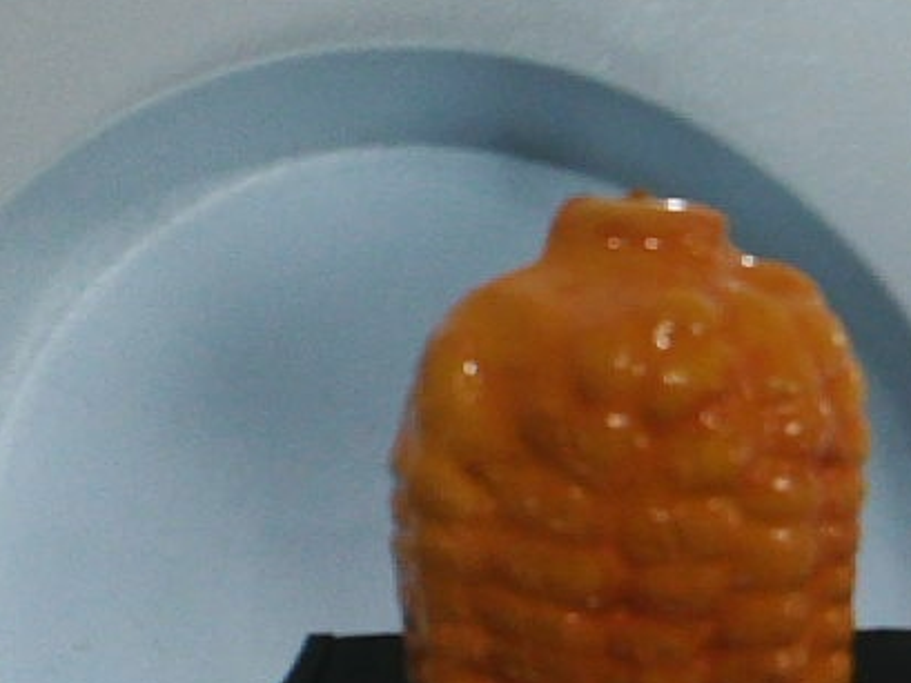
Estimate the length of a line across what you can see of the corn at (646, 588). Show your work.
Actual size ≈ 3.9 cm
Edges: (402, 588), (851, 588)
Apparent size = 851 − 402 = 449 px
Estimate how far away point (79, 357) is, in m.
0.181
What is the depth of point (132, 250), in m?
0.179
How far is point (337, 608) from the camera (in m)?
0.184
